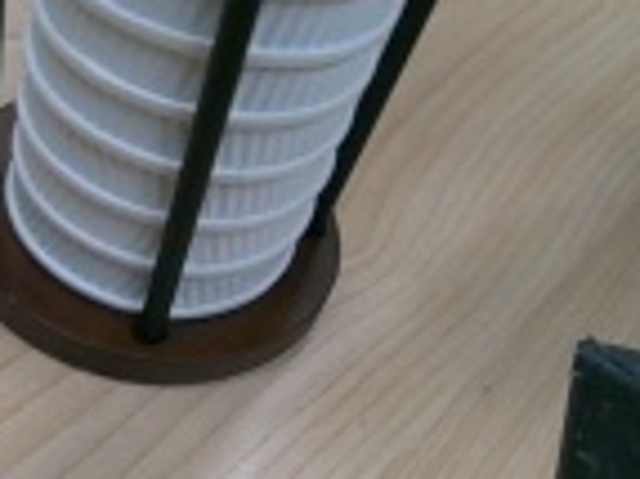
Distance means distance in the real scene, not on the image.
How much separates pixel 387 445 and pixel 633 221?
0.145 meters

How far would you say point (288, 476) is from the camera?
227 mm

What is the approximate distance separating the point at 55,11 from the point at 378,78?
80mm

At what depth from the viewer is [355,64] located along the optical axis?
207 mm

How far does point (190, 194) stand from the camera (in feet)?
0.644

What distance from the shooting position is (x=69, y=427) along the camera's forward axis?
21.5cm

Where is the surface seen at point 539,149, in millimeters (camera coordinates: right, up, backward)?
(72, 30, -363)

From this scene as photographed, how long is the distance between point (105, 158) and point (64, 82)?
0.058 ft

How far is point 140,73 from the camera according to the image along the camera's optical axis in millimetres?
189

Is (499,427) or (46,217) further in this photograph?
(499,427)

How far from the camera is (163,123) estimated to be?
7.67 inches

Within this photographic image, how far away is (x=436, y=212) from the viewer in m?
0.319

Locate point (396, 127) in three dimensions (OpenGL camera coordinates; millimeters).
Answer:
(23, 37, -345)

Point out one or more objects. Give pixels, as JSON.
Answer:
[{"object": "wire holder", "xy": [154, 351]}]

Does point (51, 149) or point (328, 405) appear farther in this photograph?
point (328, 405)

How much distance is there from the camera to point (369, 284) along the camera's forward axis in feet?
0.935

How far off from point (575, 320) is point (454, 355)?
0.047m

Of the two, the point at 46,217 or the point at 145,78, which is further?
the point at 46,217
